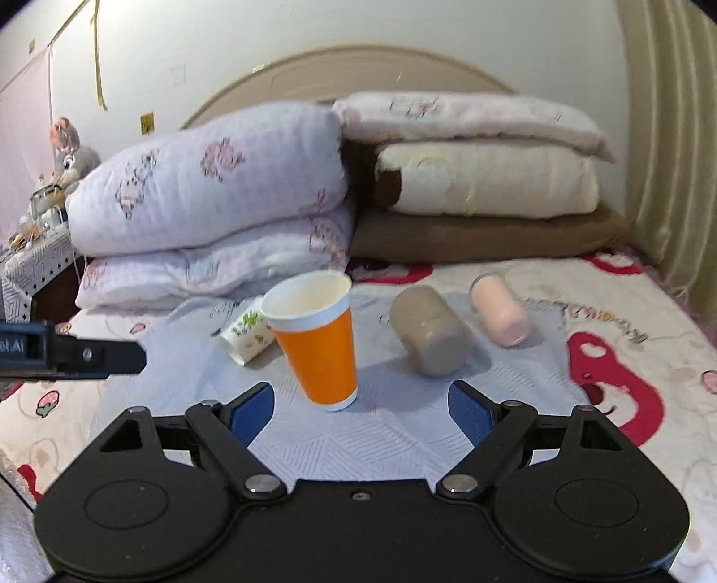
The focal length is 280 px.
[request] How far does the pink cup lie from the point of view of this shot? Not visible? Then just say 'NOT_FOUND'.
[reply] 0.31 m.
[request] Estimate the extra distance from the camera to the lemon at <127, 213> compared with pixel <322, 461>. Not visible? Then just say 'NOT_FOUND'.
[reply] NOT_FOUND
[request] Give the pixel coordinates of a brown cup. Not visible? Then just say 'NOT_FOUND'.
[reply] <430, 332>
